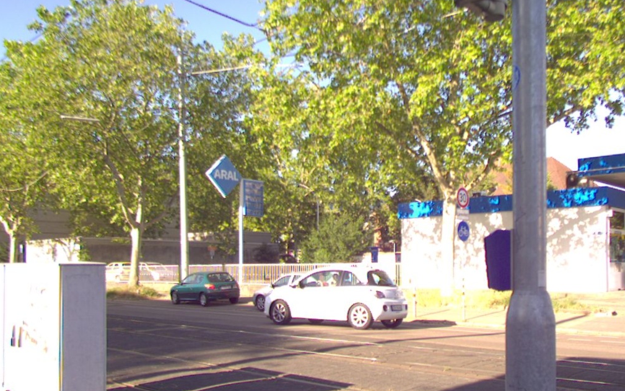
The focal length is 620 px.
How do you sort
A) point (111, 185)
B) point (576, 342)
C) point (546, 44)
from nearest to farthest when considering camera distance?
point (546, 44), point (576, 342), point (111, 185)

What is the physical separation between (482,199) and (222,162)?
43.0 feet

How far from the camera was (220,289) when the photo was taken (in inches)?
1012

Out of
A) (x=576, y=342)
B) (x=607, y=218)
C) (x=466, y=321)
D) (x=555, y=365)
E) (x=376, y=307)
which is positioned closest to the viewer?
(x=555, y=365)

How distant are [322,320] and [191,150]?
69.2 feet

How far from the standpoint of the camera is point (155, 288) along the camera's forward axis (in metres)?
36.5

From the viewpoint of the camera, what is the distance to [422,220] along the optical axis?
28.0 m

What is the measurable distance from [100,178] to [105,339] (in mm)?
32529

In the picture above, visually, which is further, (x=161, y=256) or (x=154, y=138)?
(x=161, y=256)

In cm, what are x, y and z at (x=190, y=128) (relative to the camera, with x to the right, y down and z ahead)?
(-647, -341, 3443)

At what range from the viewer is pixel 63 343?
475cm

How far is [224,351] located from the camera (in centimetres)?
1016

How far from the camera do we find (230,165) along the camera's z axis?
104 feet

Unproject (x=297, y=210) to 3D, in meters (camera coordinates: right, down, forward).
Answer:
(-1.36, 1.47, 58.94)

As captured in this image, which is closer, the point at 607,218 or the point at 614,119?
the point at 614,119

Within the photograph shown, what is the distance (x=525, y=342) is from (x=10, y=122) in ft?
99.1

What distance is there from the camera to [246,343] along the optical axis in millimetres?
11211

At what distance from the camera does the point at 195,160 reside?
121 ft

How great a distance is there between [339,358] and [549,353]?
3.35 m

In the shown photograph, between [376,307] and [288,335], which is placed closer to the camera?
[288,335]

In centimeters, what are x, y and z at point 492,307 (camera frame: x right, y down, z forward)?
(575, 347, 1907)

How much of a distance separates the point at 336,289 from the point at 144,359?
570 cm

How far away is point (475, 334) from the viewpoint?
1341cm
